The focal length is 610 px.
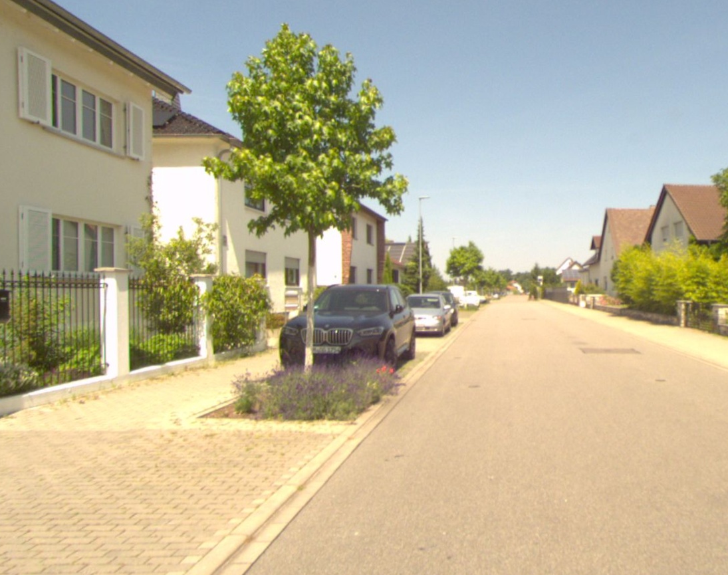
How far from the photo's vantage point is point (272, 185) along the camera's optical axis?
801cm

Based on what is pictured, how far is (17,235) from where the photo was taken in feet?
42.4

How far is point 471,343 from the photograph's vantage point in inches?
731

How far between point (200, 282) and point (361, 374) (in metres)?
5.62

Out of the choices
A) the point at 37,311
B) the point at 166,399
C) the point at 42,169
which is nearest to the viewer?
the point at 166,399

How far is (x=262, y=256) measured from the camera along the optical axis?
24641 millimetres

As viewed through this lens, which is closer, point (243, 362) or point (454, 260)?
point (243, 362)

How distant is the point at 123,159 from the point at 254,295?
4.41 meters

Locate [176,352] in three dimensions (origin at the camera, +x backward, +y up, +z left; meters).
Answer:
(-12.96, -1.27, 3.35)

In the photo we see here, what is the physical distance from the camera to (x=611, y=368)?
37.8 ft

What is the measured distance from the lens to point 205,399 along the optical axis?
10048 millimetres

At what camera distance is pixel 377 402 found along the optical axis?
27.8 feet

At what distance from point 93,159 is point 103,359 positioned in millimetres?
6182

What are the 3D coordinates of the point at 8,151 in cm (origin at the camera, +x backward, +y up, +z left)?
(-1284, 242, 602)

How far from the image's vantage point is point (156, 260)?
1386 centimetres

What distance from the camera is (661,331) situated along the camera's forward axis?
1970cm

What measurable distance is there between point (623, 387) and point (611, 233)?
160 feet

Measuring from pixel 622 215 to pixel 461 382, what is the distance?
4869cm

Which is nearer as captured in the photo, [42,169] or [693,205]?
[42,169]

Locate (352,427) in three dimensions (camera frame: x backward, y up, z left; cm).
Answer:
(-763, -171, 5)

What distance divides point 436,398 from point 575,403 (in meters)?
2.26

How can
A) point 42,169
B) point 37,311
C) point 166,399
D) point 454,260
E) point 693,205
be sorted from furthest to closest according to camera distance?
point 454,260
point 693,205
point 42,169
point 37,311
point 166,399

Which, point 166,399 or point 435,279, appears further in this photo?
point 435,279
